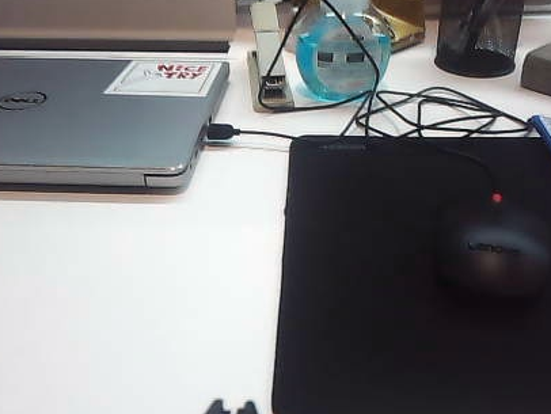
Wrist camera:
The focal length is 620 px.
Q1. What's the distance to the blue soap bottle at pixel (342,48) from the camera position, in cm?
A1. 54.9 cm

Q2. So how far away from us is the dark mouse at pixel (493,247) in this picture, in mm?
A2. 330 mm

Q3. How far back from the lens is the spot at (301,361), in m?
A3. 0.302 m

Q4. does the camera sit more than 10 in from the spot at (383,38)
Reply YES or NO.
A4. YES

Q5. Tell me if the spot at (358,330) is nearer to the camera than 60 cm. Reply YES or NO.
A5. YES

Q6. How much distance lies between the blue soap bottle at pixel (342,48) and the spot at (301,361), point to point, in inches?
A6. 13.1 in

